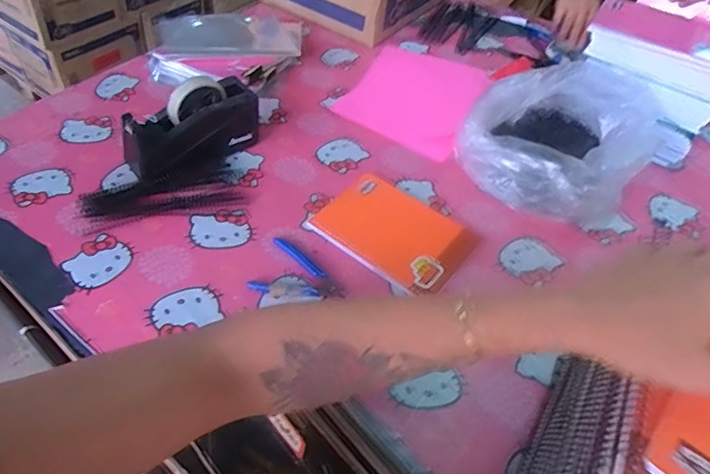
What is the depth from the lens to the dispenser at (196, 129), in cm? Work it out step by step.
Edge pixels: (123, 150), (258, 107)
Actual size across the view ≈ 21.1 cm
Size in pixels = √((258 − 123)² + (150 − 107)²) = 142 px
Focal length ≈ 510 px
Depth = focal length × actual size / size in pixels = 510 × 21.1 / 142 = 75.8 cm
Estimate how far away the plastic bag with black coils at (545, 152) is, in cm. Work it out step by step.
Edge pixels: (456, 139), (660, 139)
Actual size across the view ≈ 31.7 cm
Size in pixels = 660 − 456 = 204 px
Depth = focal length × actual size / size in pixels = 510 × 31.7 / 204 = 79.2 cm
